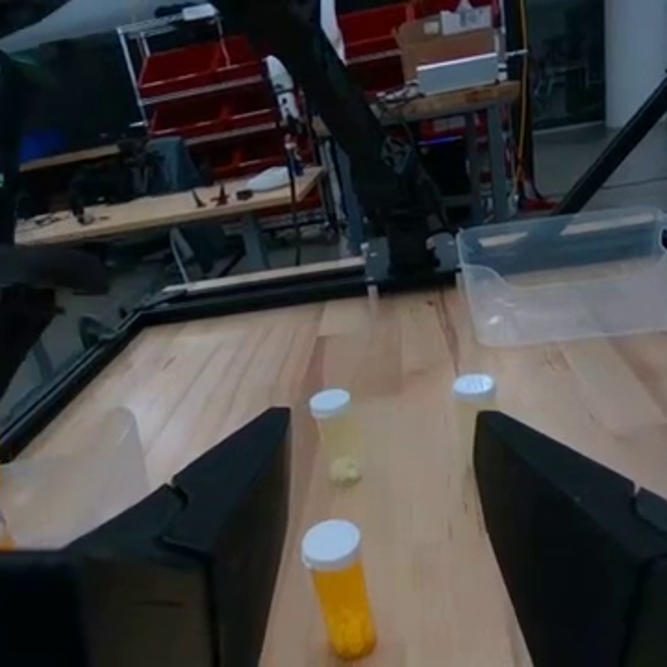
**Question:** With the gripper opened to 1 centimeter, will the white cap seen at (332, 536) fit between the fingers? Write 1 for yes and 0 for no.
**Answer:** 0

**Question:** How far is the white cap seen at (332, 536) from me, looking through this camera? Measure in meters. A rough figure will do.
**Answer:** about 0.27 meters

